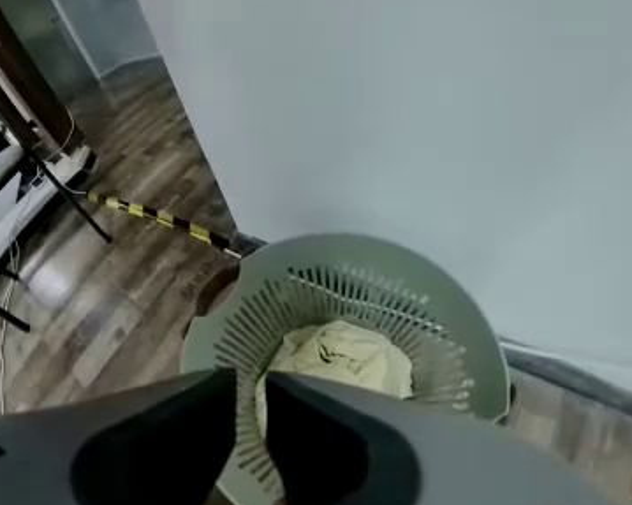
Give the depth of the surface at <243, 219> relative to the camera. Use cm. 57.3 cm
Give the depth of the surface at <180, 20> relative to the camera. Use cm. 22.2 cm
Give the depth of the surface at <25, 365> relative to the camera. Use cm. 49.2 cm
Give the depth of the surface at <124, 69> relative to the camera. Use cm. 236.5 cm
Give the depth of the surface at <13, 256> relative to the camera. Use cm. 71.6 cm
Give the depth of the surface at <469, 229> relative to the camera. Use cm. 31.1 cm
